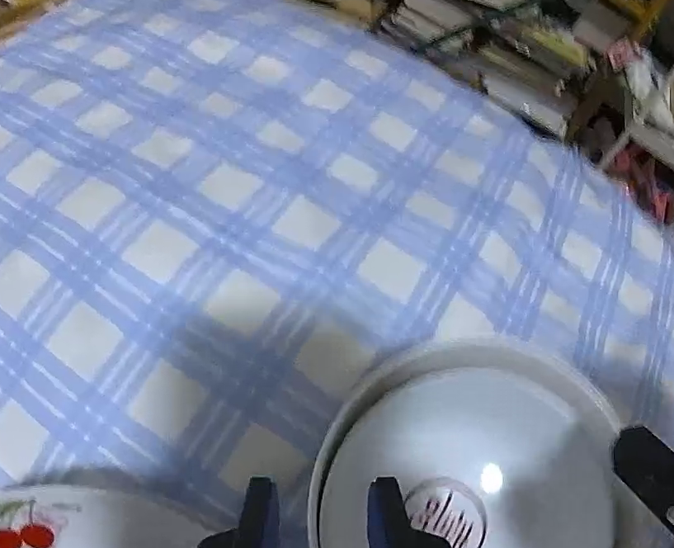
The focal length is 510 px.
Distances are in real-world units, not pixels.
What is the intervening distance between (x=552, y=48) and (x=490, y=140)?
66.0 centimetres

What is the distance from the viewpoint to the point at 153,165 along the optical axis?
0.271 meters

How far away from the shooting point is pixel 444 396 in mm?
177

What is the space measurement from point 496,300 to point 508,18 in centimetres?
78.1

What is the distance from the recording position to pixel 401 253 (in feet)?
0.872

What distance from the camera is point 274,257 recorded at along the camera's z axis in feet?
0.822

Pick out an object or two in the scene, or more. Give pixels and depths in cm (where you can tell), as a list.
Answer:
- round table (165, 157): 27.7 cm
- red emblem (459, 493): 17.2 cm
- larger white plate (571, 379)

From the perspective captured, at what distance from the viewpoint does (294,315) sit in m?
0.234

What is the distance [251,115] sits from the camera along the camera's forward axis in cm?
31.1

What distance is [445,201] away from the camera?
29.7 centimetres

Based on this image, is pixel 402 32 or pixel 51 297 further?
pixel 402 32

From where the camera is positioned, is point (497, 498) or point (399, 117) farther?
point (399, 117)

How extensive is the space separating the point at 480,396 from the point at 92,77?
316 mm

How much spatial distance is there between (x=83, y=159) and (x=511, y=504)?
0.279 metres

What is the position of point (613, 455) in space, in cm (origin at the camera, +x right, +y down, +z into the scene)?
(9.3, 5.6, 14.3)

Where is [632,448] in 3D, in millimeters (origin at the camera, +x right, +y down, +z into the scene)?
(97, 52, 138)

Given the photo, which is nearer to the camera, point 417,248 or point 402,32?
point 417,248

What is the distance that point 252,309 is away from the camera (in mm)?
232
